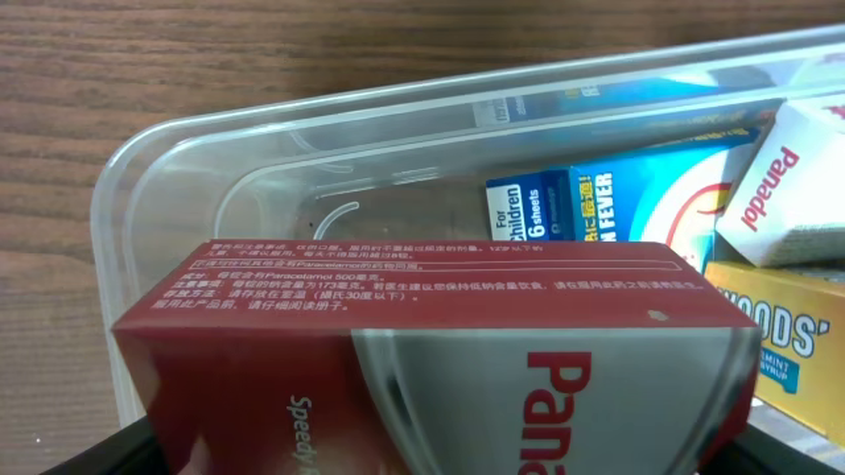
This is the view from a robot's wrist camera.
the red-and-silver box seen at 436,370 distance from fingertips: 4cm
